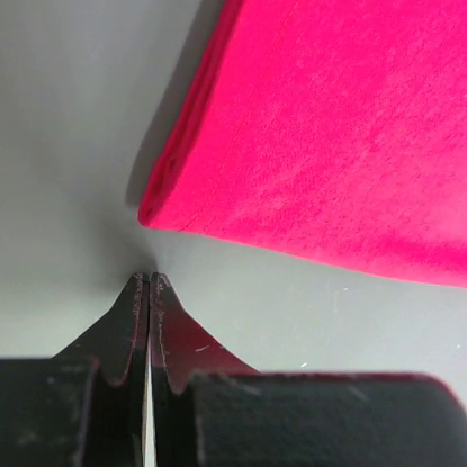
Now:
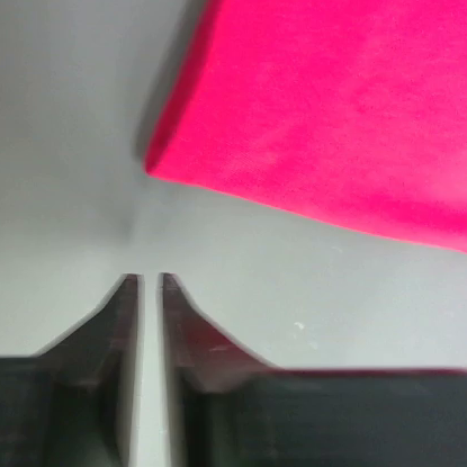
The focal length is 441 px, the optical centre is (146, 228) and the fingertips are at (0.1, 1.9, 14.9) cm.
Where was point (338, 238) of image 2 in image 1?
[343, 278]
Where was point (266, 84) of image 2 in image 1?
[274, 127]
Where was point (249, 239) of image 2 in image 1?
[250, 284]
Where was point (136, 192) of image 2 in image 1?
[130, 244]
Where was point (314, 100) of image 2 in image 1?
[325, 141]
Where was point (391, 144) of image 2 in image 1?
[403, 184]
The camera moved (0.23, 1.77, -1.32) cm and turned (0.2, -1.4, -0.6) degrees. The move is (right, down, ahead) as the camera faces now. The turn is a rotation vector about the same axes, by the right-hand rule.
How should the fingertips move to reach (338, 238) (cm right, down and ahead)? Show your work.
Match in image 1: (343, 278)
Lens distortion: small
Without the rotation = (343, 278) rotated by (-0.2, 1.4, 0.6) degrees = (356, 282)
Shift in y = 282 - 238 = 44 px
Pixels from centre = 282 - 228 = 54 px
Depth = (focal length * move down - pixels from centre * move ahead) / shift = (441 * 1.77 - 54 * (-1.32)) / 44 = (780.57 - (-71.28)) / 44 = 851.85 / 44 = 19.4 cm
Right of the camera = (x - centre x) * depth / focal length = (338 - 146) * 19.4 / 441 = 8.4 cm
Down from the camera = (y - centre y) * depth / focal length = (238 - 228) * 19.4 / 441 = 0.4 cm
Offset = (right, down, depth) - fingertips = (8.4, 0.4, 19.4) - (0.1, 1.9, 14.9) = (8.3, -1.5, 4.5) cm
Is that point where the fingertips would close? no
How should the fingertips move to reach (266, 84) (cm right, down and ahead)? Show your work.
Match in image 1: (274, 127)
Lens distortion: small
Without the rotation = (274, 127) rotated by (-0.2, 1.4, 0.6) degrees = (287, 129)
Shift in y = 129 - 84 = 45 px
Pixels from centre = 129 - 228 = -99 px
Depth = (focal length * move down - pixels from centre * move ahead) / shift = (441 * 1.77 - (-99) * (-1.32)) / 45 = (780.57 - 130.68) / 45 = 649.89 / 45 = 14.4 cm
Right of the camera = (x - centre x) * depth / focal length = (266 - 146) * 14.4 / 441 = 3.9 cm
Down from the camera = (y - centre y) * depth / focal length = (84 - 228) * 14.4 / 441 = -4.7 cm
Offset = (right, down, depth) - fingertips = (3.9, -4.7, 14.4) - (0.1, 1.9, 14.9) = (3.8, -6.6, -0.5) cm
Is that point where the fingertips would close? no
